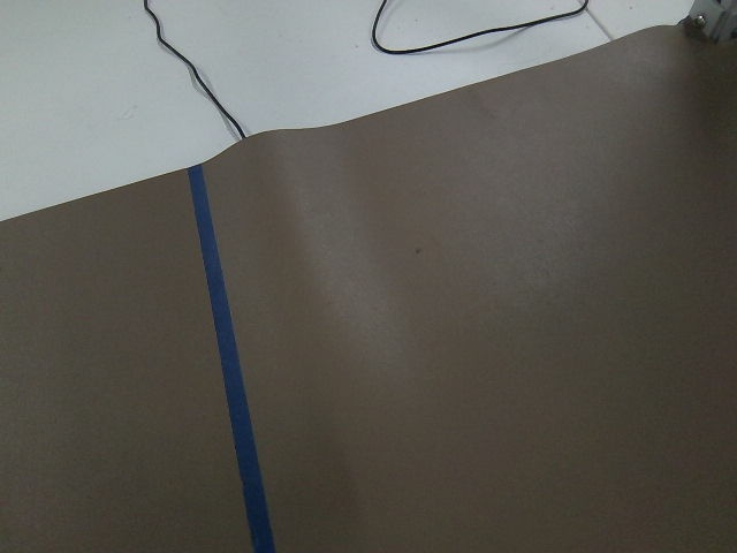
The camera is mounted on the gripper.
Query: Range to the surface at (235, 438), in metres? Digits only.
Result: 0.27
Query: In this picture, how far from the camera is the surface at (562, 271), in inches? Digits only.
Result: 12
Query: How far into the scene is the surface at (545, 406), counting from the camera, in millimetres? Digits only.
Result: 265
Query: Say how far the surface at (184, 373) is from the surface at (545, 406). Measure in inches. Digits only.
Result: 7
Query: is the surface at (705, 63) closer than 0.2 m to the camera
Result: no
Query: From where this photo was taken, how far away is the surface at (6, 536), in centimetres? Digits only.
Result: 26
